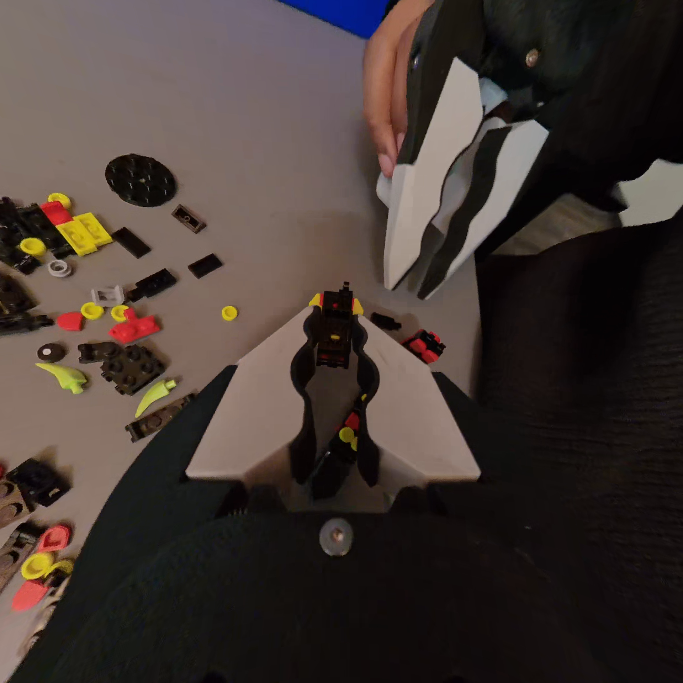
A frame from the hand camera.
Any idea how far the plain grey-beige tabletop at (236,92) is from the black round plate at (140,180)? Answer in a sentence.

Between the plain grey-beige tabletop at (236,92) and the black round plate at (140,180), the distance is 10.9cm.

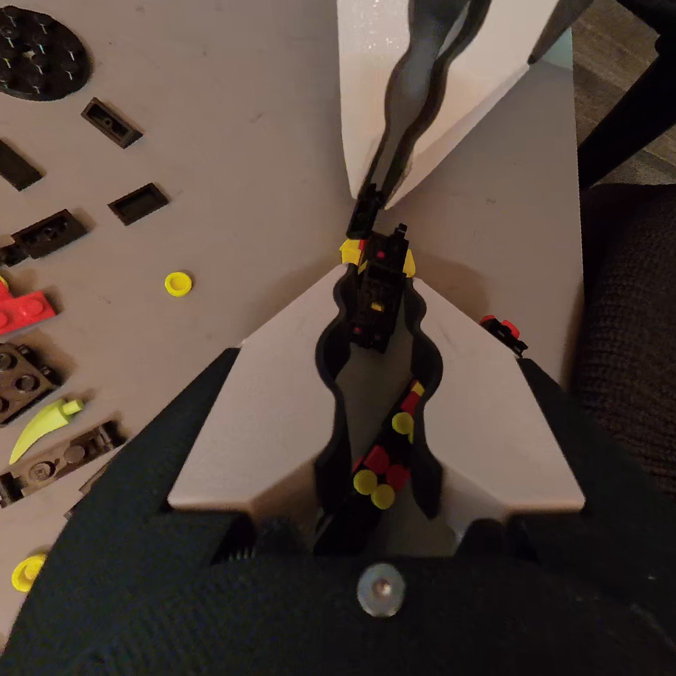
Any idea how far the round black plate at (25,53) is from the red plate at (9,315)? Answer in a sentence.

Between the round black plate at (25,53) and the red plate at (9,315), the distance is 8.9cm.

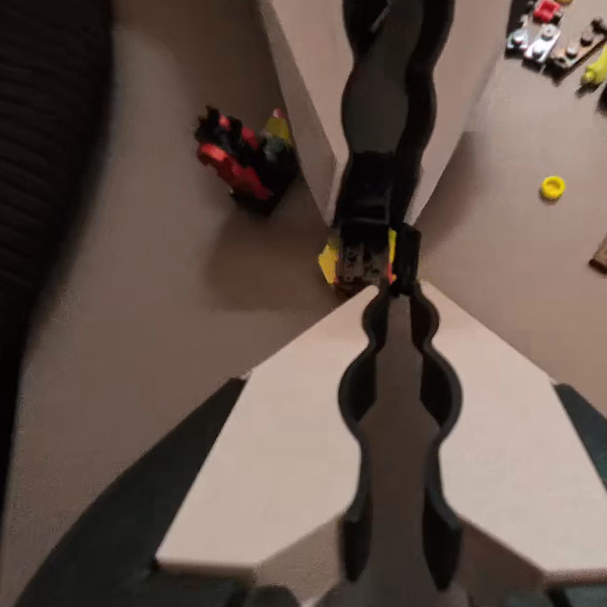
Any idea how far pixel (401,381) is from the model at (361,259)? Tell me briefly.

Between pixel (401,381) and the model at (361,259), the distance is 4.3cm.

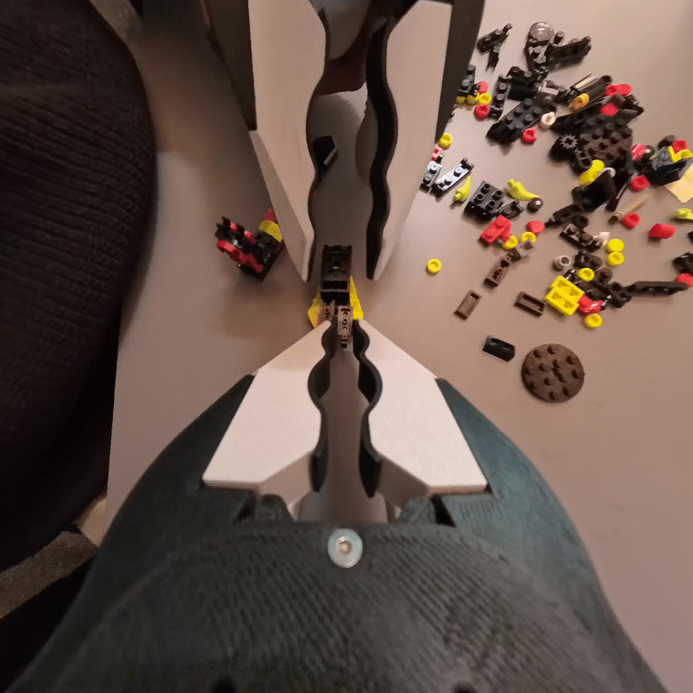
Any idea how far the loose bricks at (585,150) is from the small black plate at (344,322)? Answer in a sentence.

Between the loose bricks at (585,150) and the small black plate at (344,322), the distance is 18.5cm.

